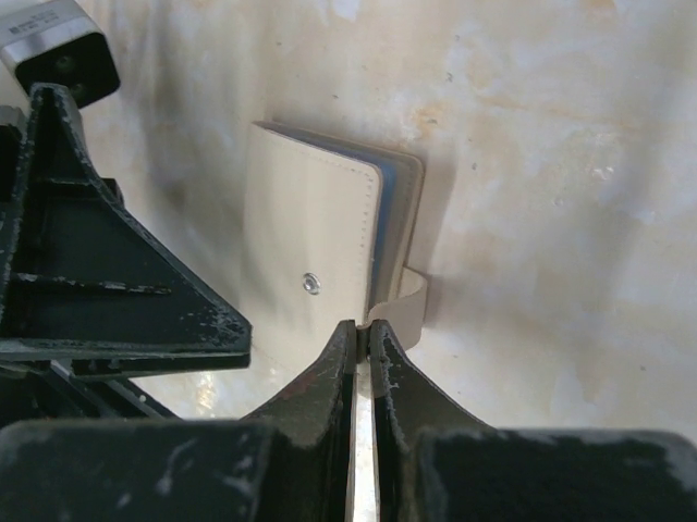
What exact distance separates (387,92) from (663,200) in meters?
0.096

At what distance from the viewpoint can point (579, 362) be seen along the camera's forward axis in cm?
14.7

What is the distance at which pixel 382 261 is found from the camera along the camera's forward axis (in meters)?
0.165

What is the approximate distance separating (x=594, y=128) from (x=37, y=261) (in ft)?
0.618

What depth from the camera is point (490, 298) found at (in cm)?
16.1

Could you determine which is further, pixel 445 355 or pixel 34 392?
pixel 34 392

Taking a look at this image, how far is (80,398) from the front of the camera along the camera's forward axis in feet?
1.276

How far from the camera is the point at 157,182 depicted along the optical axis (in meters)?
0.266

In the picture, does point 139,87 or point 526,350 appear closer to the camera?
point 526,350

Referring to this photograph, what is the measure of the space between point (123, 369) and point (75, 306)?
5.1 centimetres

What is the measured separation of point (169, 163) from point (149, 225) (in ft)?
0.146

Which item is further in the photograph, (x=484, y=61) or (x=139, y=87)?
(x=139, y=87)

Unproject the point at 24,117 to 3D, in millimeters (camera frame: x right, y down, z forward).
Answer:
(-126, -56, 191)

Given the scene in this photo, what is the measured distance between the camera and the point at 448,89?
0.155 meters

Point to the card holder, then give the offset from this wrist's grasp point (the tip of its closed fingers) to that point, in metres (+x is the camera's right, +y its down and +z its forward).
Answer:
(319, 244), offset (-0.016, -0.028, 0.027)

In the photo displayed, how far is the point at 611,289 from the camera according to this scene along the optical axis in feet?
0.449

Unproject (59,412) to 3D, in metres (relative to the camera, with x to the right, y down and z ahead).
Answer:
(-0.240, 0.127, 0.404)

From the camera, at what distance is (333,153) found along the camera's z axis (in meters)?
0.161
